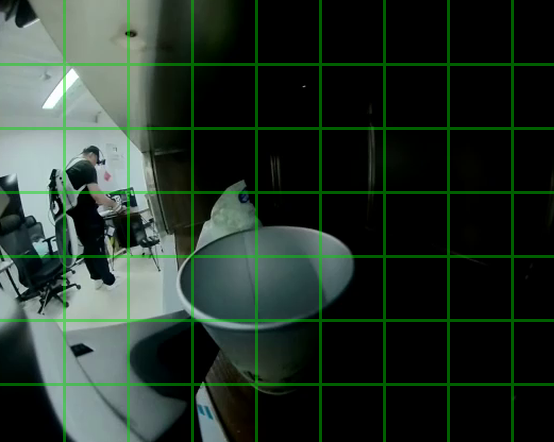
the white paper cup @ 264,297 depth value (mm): 96
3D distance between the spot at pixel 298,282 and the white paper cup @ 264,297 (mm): 24
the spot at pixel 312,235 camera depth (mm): 87
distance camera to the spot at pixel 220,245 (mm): 88
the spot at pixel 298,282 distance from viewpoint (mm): 95
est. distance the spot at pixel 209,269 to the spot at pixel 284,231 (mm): 48
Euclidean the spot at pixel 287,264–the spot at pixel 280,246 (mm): 13
